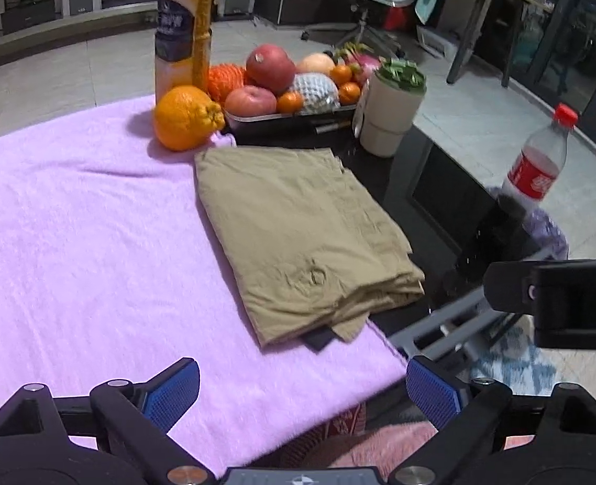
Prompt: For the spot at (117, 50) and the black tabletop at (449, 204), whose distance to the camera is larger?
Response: The spot at (117, 50) lies farther out.

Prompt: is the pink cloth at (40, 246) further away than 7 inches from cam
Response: Yep.

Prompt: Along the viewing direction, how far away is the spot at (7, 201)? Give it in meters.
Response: Close to 0.420 meters.

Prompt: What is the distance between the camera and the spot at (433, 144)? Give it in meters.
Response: 0.688 meters, roughly.

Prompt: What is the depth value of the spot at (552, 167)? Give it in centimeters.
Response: Depth: 39.3 centimeters.

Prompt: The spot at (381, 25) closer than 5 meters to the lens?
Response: Yep.

